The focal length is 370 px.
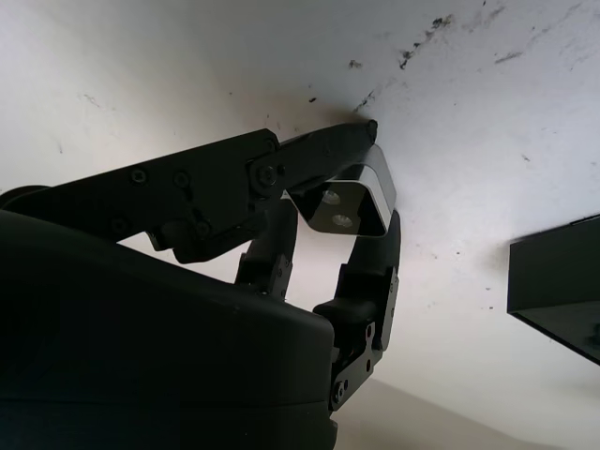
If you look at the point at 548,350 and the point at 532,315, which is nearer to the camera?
the point at 532,315

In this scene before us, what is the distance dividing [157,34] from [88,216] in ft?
0.36

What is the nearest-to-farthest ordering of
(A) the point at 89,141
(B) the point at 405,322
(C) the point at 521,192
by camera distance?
(C) the point at 521,192 → (A) the point at 89,141 → (B) the point at 405,322

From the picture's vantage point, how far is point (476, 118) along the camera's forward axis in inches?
5.26

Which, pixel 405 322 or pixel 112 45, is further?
pixel 405 322

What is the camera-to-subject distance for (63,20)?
158 mm

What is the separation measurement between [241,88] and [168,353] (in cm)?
12.8

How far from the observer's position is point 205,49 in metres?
0.15

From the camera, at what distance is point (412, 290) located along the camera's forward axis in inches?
11.21

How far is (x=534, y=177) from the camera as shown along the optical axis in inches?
5.85

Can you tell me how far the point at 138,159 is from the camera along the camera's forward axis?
0.24 metres

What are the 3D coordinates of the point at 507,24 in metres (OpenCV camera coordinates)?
(0.057, -0.057, 0.104)

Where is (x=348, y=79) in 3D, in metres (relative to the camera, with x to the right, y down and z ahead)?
(0.015, -0.055, 0.137)

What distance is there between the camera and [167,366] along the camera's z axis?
2.33 inches

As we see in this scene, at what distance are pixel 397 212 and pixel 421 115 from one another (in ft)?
0.22

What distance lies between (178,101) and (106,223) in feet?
0.41

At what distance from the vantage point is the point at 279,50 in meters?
0.14

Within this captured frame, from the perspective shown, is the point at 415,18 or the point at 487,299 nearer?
the point at 415,18

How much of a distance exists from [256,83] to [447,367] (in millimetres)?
439

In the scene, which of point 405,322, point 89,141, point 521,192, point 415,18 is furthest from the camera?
point 405,322

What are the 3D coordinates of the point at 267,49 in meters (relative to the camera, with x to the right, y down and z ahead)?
(-0.015, -0.066, 0.137)

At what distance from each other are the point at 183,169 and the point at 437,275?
0.21 metres

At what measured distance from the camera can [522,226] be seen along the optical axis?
0.18 metres
